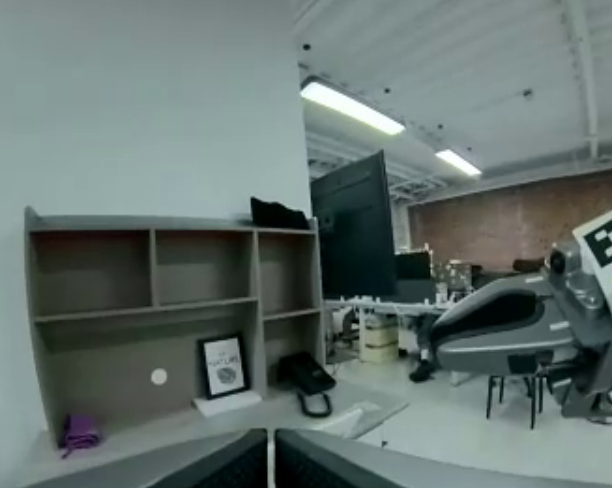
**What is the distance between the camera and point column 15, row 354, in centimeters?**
Point column 15, row 354 sits about 49.0 centimeters away.

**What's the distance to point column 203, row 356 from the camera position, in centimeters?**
82.2 centimeters from the camera.

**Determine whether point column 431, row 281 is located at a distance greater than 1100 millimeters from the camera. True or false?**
true

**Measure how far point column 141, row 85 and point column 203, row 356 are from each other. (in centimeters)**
Somewhere around 93.0 centimeters.

